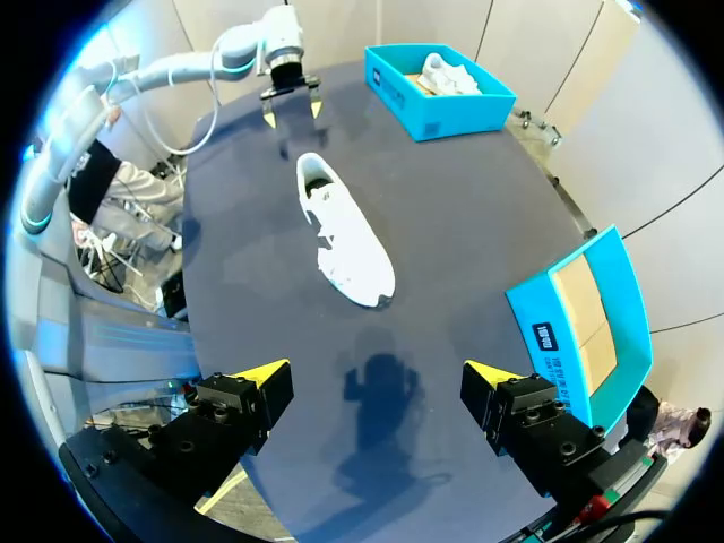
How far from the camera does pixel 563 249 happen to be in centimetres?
45.4

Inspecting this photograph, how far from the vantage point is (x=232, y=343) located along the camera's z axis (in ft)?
1.291

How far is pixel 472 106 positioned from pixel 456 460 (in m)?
0.776

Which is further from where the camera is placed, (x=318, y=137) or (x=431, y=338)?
(x=318, y=137)

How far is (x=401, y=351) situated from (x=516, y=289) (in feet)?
0.781

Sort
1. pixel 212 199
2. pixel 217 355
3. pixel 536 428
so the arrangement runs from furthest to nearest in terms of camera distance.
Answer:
pixel 212 199 > pixel 217 355 > pixel 536 428

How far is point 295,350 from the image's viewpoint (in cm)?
39.5

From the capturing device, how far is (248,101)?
1.952 ft

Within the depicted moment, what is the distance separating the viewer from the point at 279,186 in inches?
19.01

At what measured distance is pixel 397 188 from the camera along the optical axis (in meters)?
0.481

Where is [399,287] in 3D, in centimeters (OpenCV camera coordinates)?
(3.9, 1.7, 42.7)

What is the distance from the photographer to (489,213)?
1.544 feet

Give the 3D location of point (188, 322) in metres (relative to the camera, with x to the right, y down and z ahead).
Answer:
(-0.809, 0.190, 0.765)

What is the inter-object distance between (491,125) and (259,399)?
0.747m

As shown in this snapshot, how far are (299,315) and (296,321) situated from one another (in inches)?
0.52

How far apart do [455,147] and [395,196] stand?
23.2 cm

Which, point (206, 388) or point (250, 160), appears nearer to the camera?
point (206, 388)

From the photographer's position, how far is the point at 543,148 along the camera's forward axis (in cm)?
155.6

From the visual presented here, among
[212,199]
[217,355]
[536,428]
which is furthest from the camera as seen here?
[212,199]

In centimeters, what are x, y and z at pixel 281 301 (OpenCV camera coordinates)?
(-18.1, 4.3, 41.7)

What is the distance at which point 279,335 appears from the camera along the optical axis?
15.78 inches

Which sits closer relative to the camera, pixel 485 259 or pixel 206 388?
pixel 206 388

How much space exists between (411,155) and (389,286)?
1.108ft
